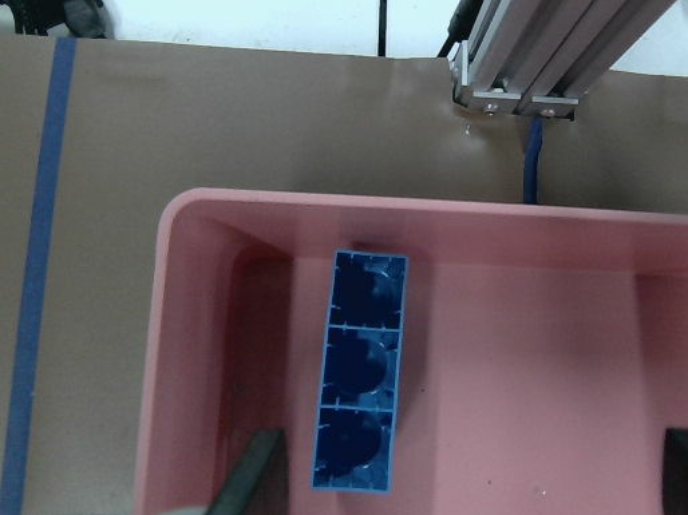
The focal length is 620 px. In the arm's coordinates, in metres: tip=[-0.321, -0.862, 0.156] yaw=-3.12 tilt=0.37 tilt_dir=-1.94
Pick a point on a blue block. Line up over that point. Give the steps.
Blue block: at (358, 393)
Going straight down, the gripper lands at: (416, 399)
Offset right in the picture ≈ -0.030 m
Offset up in the picture ≈ 0.006 m
Picture right, in the arm's axes = (cos(yaw), sin(yaw)) = (cos(-3.12), sin(-3.12)) = (-1.000, -0.022)
Picture up, in the arm's axes = (-sin(yaw), cos(yaw)) = (0.022, -1.000)
Move = offset right × picture right + offset up × picture up = -0.030 × (-1.000, -0.022) + 0.006 × (0.022, -1.000) = (0.030, -0.005) m
Goal = tip + move = (-0.321, -0.862) + (0.030, -0.005) = (-0.291, -0.867) m
Length of the move = √(0.030² + (-0.005)²) = 0.030 m
Lined up before moving (within 0.02 m)? 0.030 ≥ 0.02, so no
